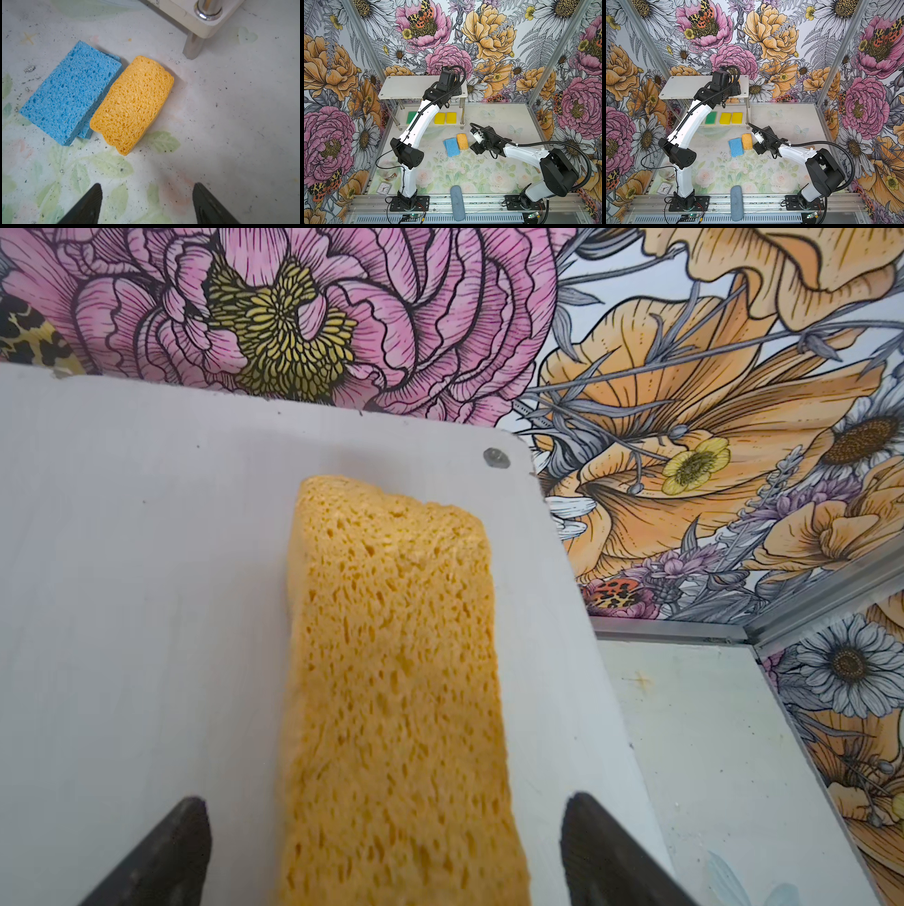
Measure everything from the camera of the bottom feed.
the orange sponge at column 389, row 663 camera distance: 4 inches
